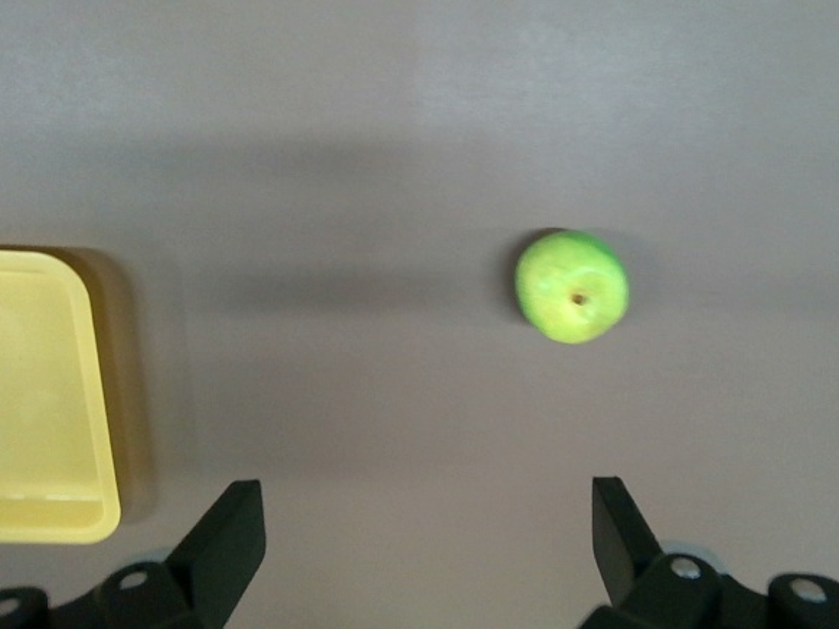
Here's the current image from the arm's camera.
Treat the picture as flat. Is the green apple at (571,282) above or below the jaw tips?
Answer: In the picture, the green apple at (571,282) is above the jaw tips.
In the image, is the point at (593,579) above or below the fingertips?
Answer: The point at (593,579) appears below the fingertips in the image.
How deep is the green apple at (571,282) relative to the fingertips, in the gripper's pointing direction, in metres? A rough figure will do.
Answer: Looks like 0.23 metres.
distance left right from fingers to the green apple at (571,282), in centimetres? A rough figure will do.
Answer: Something like 9 centimetres to the right.
